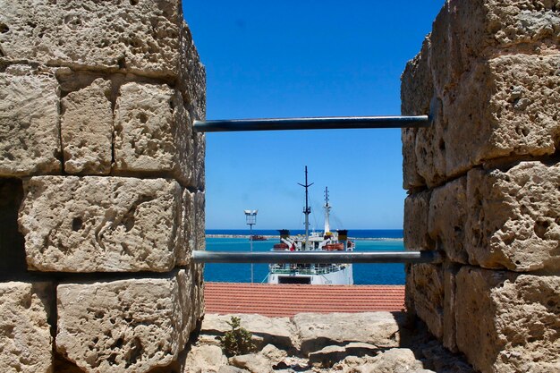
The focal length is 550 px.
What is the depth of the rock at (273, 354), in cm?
347.1
